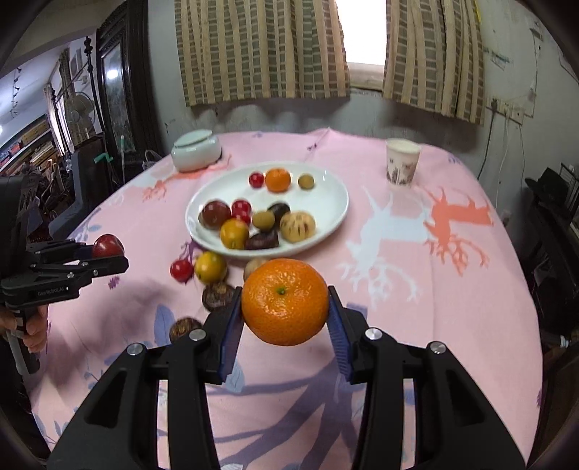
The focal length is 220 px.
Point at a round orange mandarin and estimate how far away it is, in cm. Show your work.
Position in the image: (285, 301)
Edge pixels: (241, 302), (328, 302)
Apparent size = 328 - 241 = 87 px
Physical size ≈ 4.2 cm
Distance from the camera = focal length · physical size / apparent size = 220 · 4.2 / 87 = 10.6 cm
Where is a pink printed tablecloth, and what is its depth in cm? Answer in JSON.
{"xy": [416, 289], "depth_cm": 22.0}
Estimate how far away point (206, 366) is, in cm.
6.2
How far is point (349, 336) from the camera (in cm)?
7.5
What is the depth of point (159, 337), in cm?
20.6
